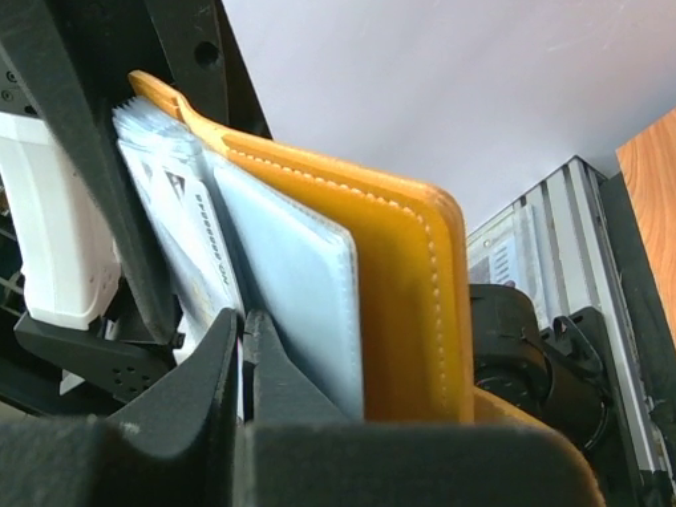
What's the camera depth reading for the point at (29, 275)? Roughly 0.383 metres
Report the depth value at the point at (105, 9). Roughly 0.179 metres
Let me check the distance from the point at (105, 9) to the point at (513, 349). Roughly 0.313 metres
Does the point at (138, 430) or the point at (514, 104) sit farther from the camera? The point at (514, 104)
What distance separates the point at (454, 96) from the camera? Roughly 0.628 metres
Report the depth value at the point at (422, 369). Roughly 0.110 metres
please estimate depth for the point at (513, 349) Roughly 0.384 metres
